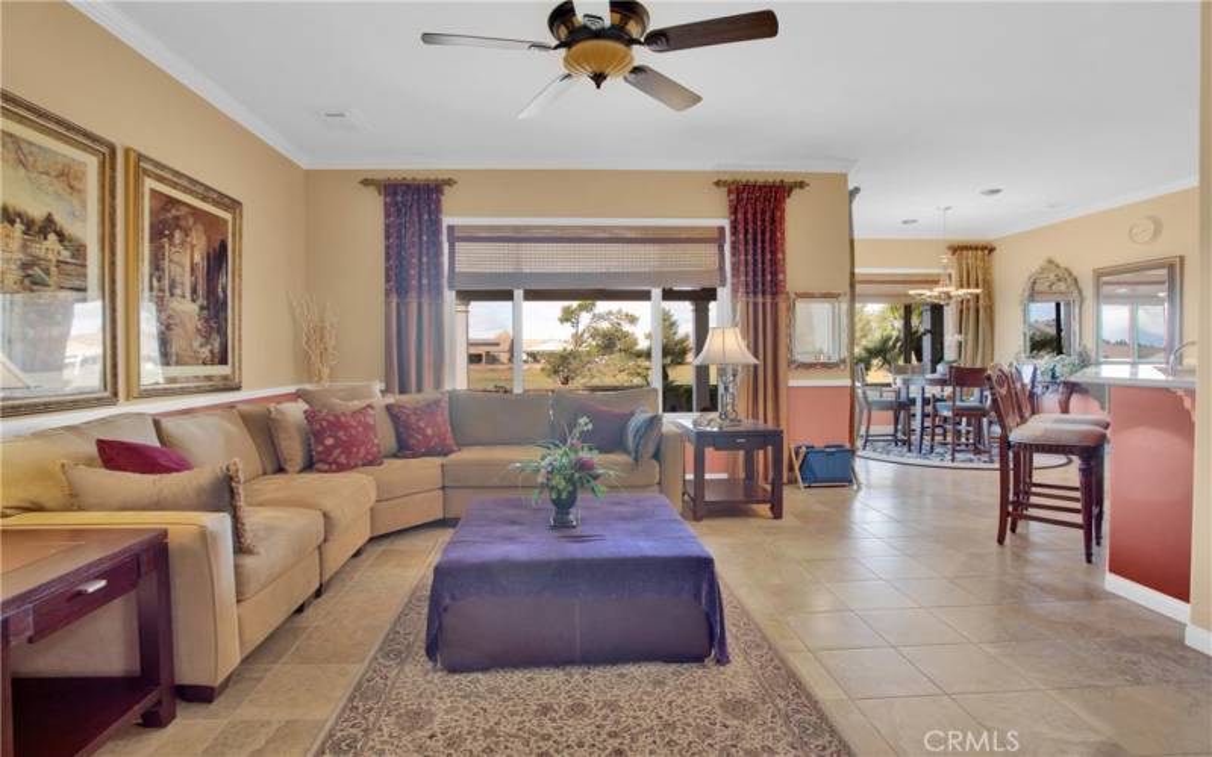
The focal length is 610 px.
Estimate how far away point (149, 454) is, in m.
2.395
